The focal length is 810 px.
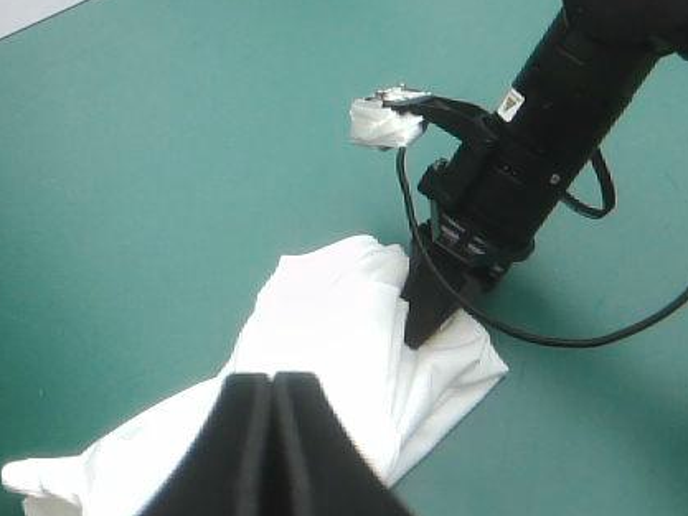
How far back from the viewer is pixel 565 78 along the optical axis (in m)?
0.403

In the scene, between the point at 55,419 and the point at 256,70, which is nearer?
the point at 55,419

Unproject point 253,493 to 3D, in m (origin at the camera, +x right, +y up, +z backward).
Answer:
(-0.009, -0.024, -0.085)

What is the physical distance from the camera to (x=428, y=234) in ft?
1.596

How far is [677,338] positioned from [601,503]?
11.6 centimetres

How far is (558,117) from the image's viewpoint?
1.364 ft

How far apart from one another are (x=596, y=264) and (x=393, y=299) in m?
0.133

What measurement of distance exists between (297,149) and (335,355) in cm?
16.3

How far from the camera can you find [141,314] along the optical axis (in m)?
0.524

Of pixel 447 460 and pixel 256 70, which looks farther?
pixel 256 70

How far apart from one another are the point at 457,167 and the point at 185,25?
0.301m

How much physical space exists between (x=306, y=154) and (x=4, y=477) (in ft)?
0.953

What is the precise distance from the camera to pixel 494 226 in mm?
460

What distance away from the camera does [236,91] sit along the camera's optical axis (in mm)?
613

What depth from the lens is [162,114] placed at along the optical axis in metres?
0.602

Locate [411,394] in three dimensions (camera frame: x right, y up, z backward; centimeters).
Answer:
(4.0, -8.2, -49.9)

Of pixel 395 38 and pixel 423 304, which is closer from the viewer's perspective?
pixel 423 304

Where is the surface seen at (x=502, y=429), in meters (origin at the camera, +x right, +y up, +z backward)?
(0.091, -0.099, -0.493)

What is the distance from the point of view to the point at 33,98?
608 mm

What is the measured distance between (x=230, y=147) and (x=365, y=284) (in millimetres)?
148

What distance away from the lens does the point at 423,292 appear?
48.2 cm
